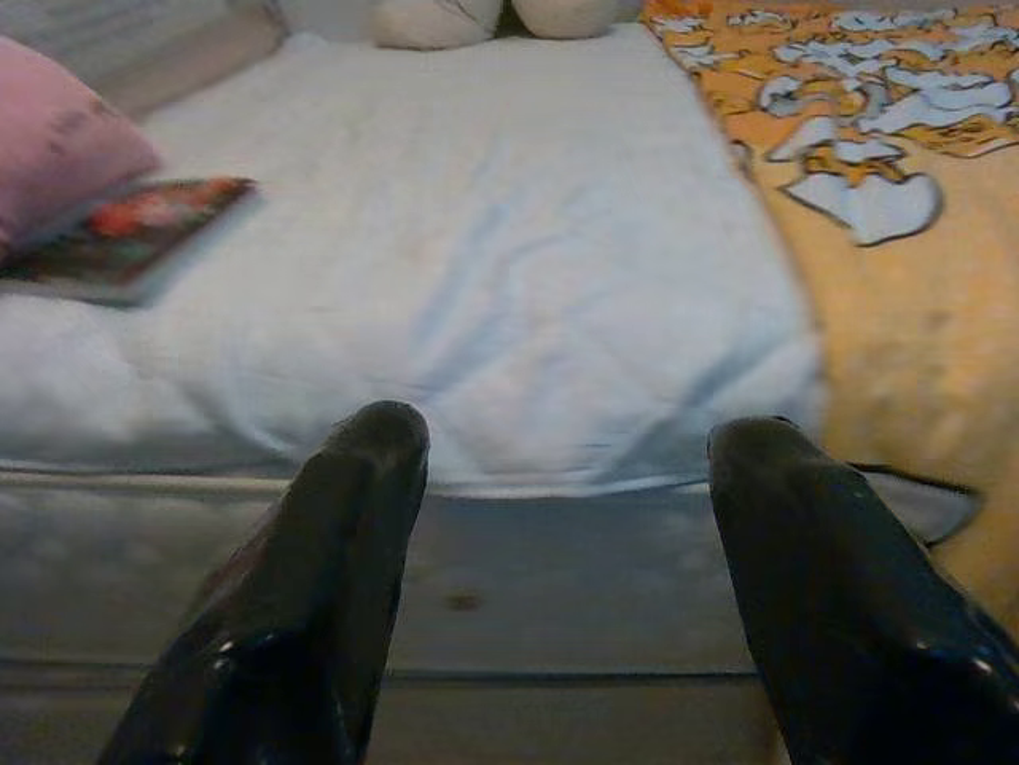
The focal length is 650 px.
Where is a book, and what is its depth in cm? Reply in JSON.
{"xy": [115, 255], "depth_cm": 52.2}
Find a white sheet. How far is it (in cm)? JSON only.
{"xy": [507, 238], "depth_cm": 53.0}
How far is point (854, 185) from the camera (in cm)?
54.5
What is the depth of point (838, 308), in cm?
43.2
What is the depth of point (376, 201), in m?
0.610
